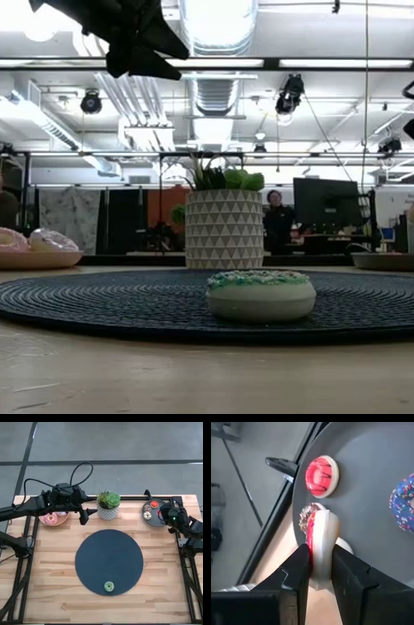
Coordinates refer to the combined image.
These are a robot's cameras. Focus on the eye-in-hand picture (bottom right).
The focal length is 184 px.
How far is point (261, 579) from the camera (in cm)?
38.6
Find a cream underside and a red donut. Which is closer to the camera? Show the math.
Cream underside: at (328, 537), depth ≈ 9.8 cm
Red donut: at (322, 475), depth ≈ 21.3 cm
Compare the depths: 9.8 < 21.3
Closer: cream underside
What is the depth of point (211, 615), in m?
0.033
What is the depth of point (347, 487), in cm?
20.5
